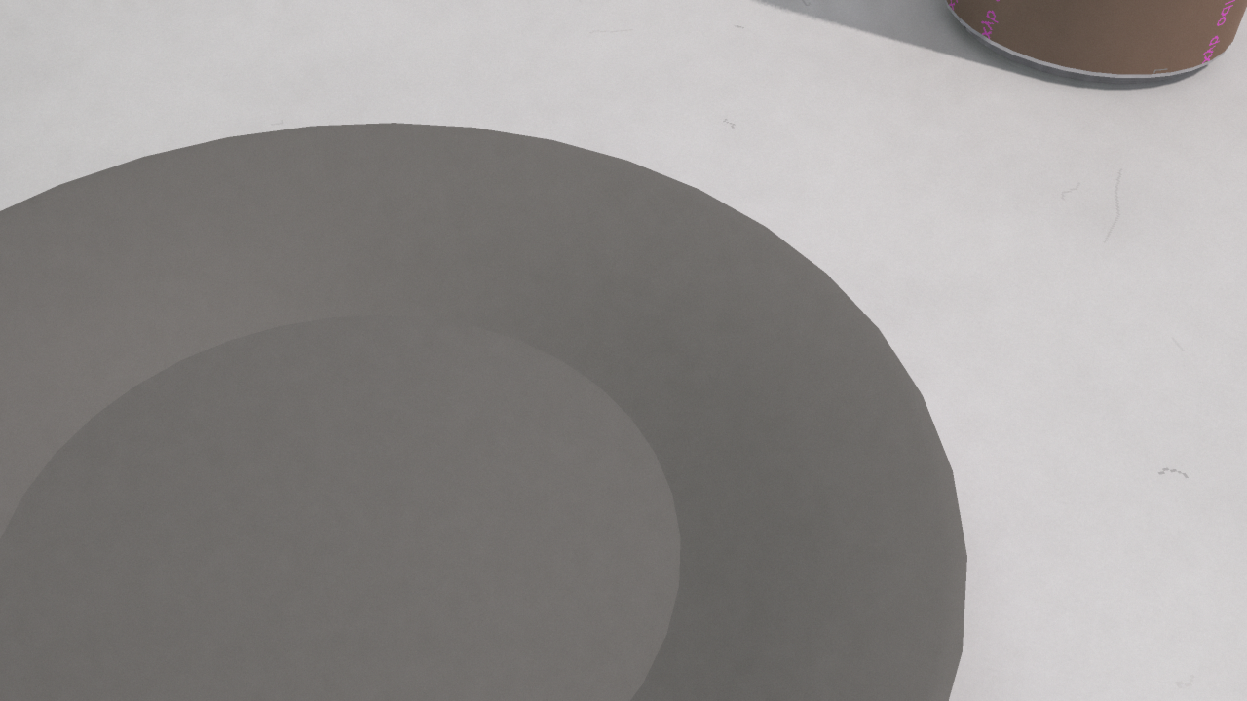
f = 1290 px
The depth at the spot at x=45, y=360 is 0.219 metres.
From the spot at x=871, y=311 to the spot at x=100, y=187 it is 0.146 metres.
The straight-line distance between the spot at x=45, y=360 and the spot at x=96, y=155 is 0.076 metres.
The image puts the spot at x=943, y=457 at a depth of 0.195 metres.
Seen from the camera, of the spot at x=96, y=155 and the spot at x=100, y=187 the further one is the spot at x=96, y=155.
